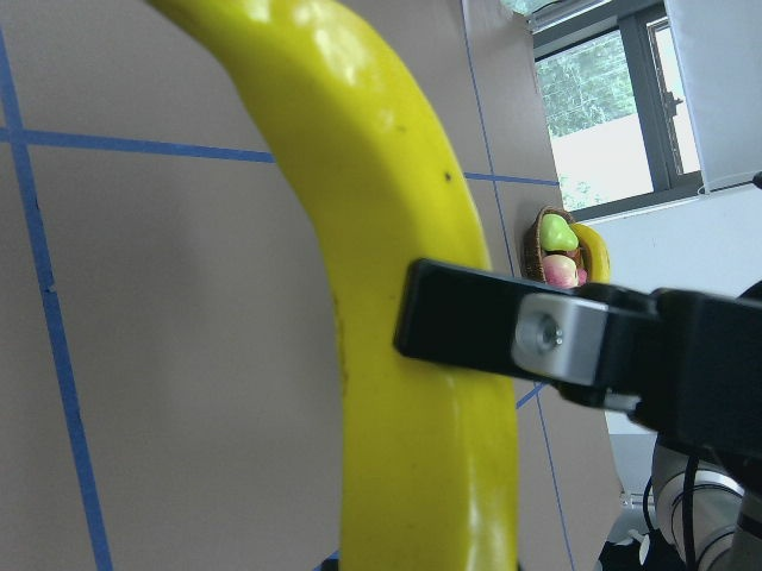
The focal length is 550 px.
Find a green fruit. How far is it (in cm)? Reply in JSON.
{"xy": [556, 237], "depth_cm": 105.8}
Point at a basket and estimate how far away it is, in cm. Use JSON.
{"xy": [532, 252], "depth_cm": 105.7}
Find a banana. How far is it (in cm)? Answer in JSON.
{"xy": [350, 127], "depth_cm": 12.5}
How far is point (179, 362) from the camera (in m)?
0.433
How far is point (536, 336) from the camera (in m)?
0.113
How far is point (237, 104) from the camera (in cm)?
52.4
